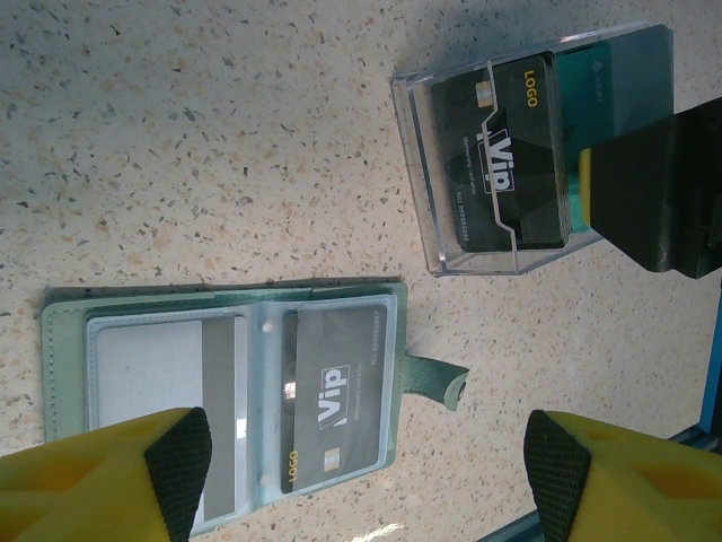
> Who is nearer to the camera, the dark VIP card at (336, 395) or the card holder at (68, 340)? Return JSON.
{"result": "card holder"}
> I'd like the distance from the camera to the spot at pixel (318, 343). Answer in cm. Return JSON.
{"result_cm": 19.8}
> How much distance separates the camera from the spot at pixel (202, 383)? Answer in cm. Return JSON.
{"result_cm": 17.3}
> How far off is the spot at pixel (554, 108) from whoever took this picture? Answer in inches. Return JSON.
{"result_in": 7.7}
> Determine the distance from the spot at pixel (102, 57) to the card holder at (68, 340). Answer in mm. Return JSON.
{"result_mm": 98}
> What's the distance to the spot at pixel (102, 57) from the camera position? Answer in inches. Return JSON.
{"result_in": 5.8}
